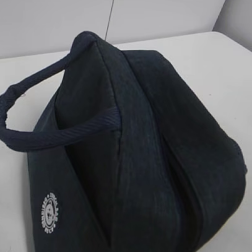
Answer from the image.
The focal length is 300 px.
Quick one: depth of the surface at (247, 143)?
(A) 34.5 in
(B) 10.0 in
(C) 5.4 in
(D) 18.5 in
Answer: D
So which is further, the surface at (236, 126) or the surface at (218, 247)?
(A) the surface at (236, 126)
(B) the surface at (218, 247)
Answer: A
The surface at (243, 98) to the surface at (236, 126), how far?
(A) 14.4 in
(B) 30.3 in
(C) 3.3 in
(D) 6.8 in
Answer: C
How far back from the lens is the surface at (243, 98)?
(A) 65.8 in
(B) 37.9 in
(C) 21.9 in
(D) 12.6 in
Answer: C
I'd like the distance from the camera to the surface at (251, 147).
(A) 18.3 in
(B) 26.2 in
(C) 37.5 in
Answer: A
